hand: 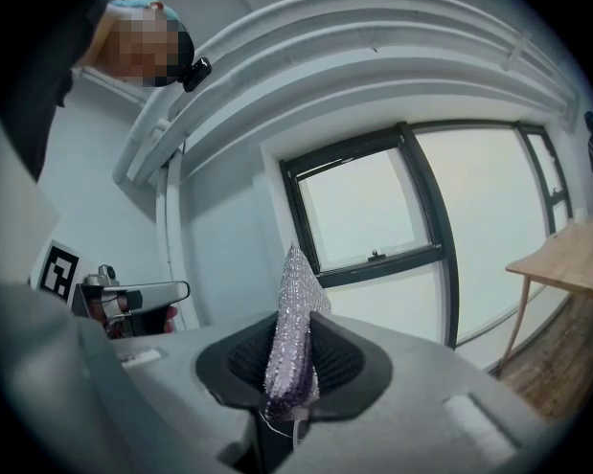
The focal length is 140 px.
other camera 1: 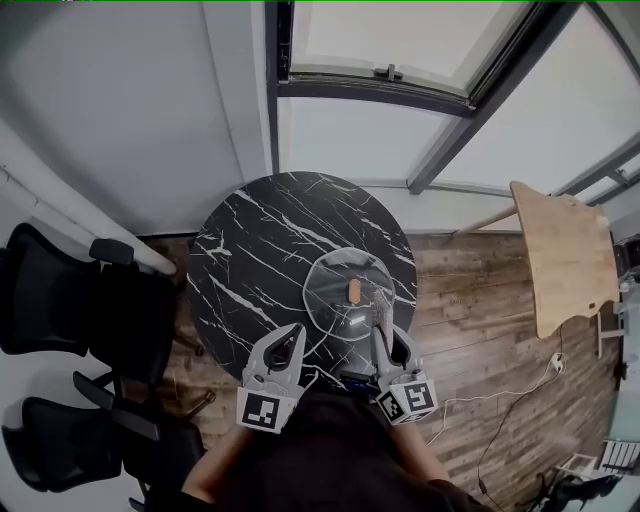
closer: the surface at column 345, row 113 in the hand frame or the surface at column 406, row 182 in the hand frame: The surface at column 345, row 113 in the hand frame
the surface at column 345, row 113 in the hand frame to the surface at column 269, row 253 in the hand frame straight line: 877 millimeters
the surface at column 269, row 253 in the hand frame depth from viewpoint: 722 millimeters
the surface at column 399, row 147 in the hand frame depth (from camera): 759 millimeters
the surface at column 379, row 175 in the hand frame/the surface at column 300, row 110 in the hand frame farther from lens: The surface at column 379, row 175 in the hand frame
